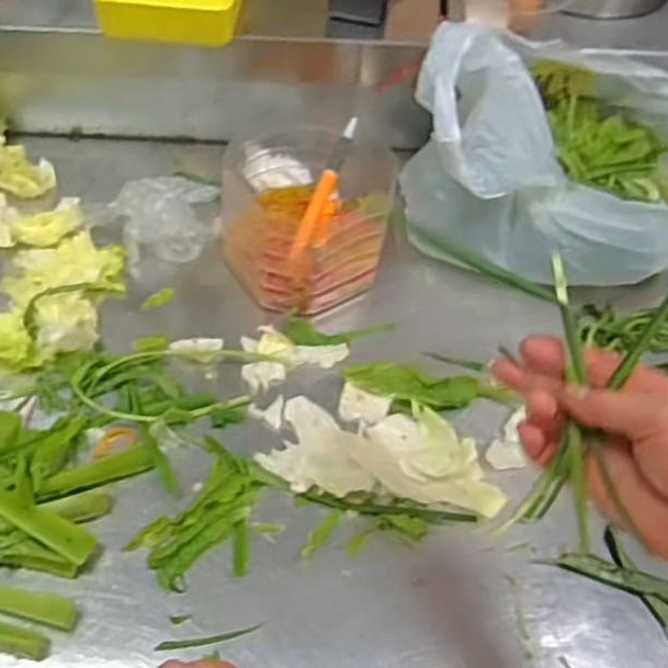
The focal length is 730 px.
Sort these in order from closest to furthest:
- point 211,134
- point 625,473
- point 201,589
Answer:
point 625,473, point 201,589, point 211,134

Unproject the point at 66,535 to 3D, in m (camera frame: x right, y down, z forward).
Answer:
(-0.173, 0.130, 0.451)

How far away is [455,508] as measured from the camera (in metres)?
0.521

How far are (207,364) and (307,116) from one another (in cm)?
32.9

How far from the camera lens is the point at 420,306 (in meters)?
0.711

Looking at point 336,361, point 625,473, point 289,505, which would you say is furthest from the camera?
point 336,361

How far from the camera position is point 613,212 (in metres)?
0.614

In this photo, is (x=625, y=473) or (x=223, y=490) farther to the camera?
(x=223, y=490)

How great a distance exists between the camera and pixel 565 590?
49.3 centimetres

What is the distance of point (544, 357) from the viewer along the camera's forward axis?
1.331 feet

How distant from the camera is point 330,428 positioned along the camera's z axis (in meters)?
0.550

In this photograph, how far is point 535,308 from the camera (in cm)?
65.2

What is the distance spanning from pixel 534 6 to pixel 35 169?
0.474 metres

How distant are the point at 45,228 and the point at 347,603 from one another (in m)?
0.412

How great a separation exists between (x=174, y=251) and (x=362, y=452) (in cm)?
25.5

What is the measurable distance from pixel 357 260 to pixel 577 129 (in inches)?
10.14

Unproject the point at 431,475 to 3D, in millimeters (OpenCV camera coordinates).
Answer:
(69, 103, 531)

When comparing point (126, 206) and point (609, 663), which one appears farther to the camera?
point (126, 206)

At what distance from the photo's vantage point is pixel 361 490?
1.655 feet

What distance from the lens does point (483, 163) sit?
602 millimetres

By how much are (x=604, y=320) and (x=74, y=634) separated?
489 millimetres

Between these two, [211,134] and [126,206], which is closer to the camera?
[126,206]

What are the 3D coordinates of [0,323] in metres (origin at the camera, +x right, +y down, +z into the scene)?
(-0.262, -0.008, 0.551)
